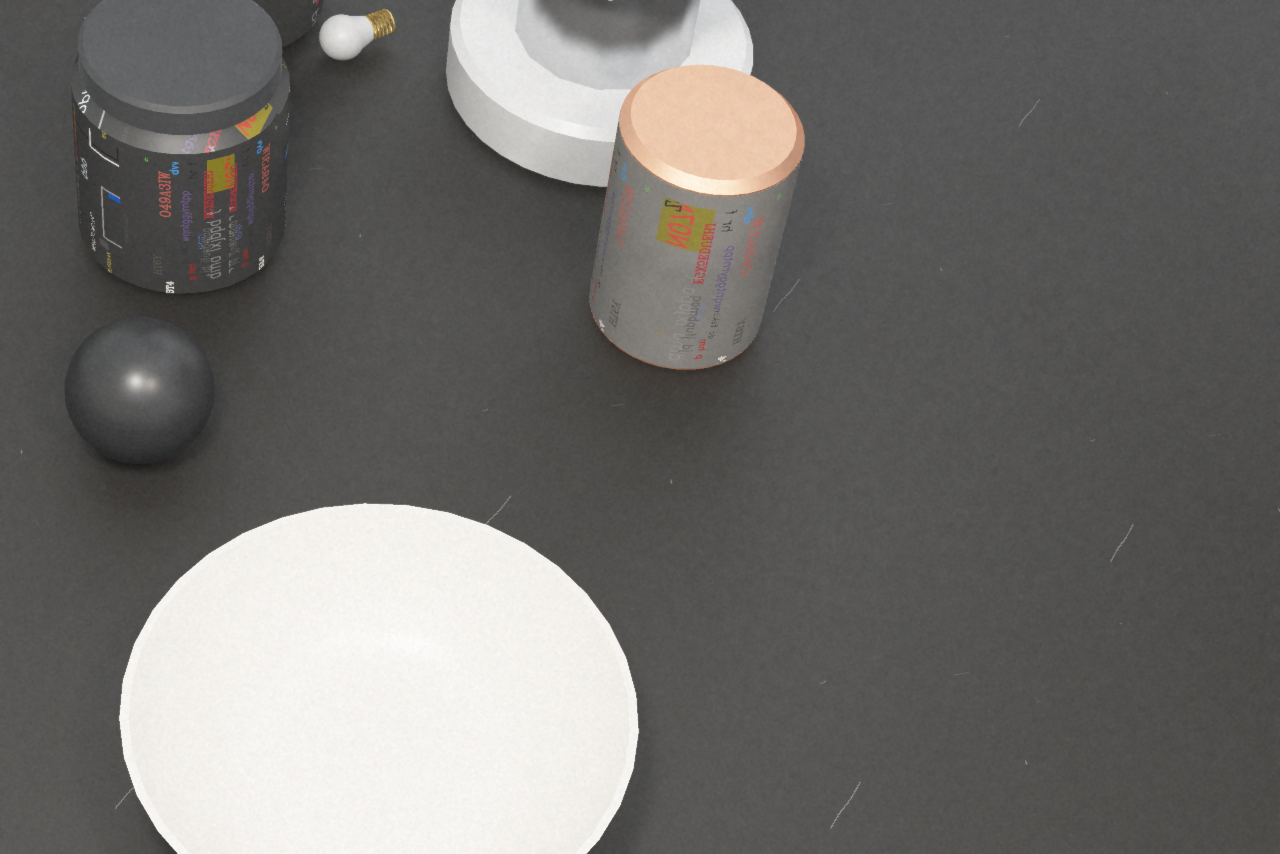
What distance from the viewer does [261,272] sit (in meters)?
1.040

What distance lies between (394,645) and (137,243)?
0.680ft

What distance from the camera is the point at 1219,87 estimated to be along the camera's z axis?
47.29 inches

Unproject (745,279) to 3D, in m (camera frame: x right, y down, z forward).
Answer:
(0.042, -0.059, 0.999)

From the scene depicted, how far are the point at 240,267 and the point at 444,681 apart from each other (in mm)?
213

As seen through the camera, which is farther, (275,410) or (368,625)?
(275,410)

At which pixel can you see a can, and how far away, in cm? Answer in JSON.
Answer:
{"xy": [694, 215], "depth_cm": 96.3}

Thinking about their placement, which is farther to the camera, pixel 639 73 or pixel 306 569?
pixel 639 73

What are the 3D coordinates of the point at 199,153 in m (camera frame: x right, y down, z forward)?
(-0.171, -0.106, 0.961)

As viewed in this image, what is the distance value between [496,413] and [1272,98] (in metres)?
0.441

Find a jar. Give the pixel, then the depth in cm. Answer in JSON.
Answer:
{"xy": [180, 141], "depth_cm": 95.9}

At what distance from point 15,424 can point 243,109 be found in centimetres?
15.3

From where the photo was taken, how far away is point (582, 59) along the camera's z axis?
1079mm

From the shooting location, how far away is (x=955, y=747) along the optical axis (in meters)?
0.931

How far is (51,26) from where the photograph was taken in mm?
1120

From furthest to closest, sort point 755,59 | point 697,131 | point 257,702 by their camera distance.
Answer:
point 755,59
point 697,131
point 257,702

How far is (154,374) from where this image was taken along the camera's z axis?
928mm

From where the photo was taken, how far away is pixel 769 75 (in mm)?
1163

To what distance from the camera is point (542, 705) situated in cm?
90.0
